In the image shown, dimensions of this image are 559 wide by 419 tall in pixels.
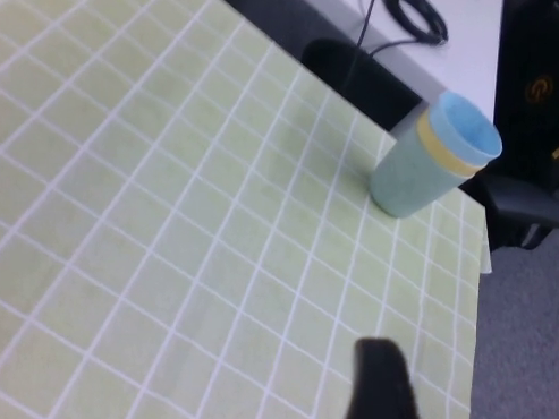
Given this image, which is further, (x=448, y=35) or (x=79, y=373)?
(x=448, y=35)

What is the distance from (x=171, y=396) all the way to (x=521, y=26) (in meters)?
1.278

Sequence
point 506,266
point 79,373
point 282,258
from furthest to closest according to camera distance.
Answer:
point 506,266 > point 282,258 > point 79,373

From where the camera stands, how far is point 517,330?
2.086 meters

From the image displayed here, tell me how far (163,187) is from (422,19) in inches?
24.80

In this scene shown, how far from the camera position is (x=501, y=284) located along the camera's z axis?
7.172ft

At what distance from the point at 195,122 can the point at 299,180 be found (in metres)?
0.104

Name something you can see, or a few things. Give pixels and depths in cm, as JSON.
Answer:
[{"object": "blue-green tumbler", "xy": [432, 156], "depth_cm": 58.7}]

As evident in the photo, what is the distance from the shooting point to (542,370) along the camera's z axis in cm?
202.9

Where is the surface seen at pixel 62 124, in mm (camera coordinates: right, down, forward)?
(-151, -60, 485)

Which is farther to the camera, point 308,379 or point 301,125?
point 301,125

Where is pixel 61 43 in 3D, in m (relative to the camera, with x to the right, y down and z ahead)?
(-0.167, -0.128, 0.536)

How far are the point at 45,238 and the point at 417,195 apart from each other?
13.13 inches

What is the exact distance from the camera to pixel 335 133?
684 millimetres

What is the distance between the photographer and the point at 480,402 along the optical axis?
69.88 inches

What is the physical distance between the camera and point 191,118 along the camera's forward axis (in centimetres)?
56.9

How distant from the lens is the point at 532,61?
4.570 feet

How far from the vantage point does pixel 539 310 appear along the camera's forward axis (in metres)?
2.225
